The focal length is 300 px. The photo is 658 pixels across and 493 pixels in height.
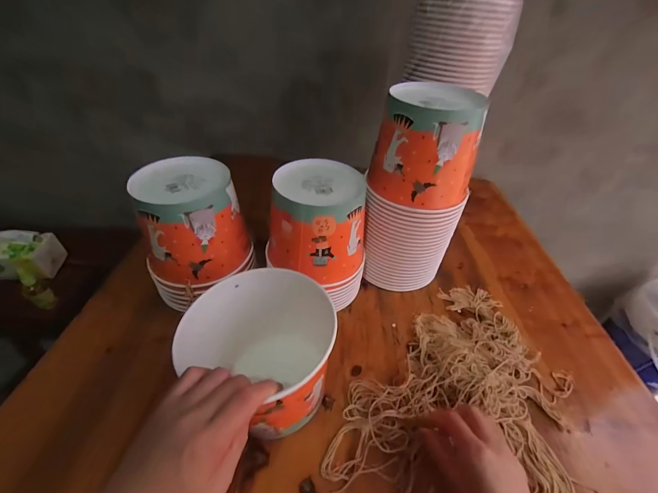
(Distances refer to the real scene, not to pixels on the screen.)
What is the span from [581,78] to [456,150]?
24.94 inches

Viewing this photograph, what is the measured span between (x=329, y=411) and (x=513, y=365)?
26.4 cm

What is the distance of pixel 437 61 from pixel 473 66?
0.057m

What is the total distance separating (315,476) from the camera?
0.331m

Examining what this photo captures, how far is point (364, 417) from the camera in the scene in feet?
1.223

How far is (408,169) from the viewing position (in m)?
0.404

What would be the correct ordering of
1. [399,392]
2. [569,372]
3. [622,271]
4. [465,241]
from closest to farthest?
1. [399,392]
2. [569,372]
3. [465,241]
4. [622,271]

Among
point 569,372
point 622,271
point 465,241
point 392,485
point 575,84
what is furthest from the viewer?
point 622,271

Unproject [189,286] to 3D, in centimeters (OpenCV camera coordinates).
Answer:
(-20.3, 5.8, 43.4)

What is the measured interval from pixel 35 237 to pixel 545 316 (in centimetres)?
110.8

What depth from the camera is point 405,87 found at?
1.332 feet

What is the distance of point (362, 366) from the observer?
42.9 centimetres

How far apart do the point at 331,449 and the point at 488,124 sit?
86.4 centimetres

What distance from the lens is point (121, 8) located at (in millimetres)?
647

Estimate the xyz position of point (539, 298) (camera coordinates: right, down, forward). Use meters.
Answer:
(0.382, 0.095, 0.540)

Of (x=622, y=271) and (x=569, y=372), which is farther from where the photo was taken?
(x=622, y=271)

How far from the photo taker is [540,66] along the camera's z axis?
0.716 m

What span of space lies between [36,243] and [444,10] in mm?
976

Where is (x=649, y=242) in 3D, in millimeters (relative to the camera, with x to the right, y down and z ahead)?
(1040, -12, 966)

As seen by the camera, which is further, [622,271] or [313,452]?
[622,271]

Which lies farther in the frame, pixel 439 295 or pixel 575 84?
pixel 575 84

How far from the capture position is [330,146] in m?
0.846

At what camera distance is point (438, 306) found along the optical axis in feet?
1.700
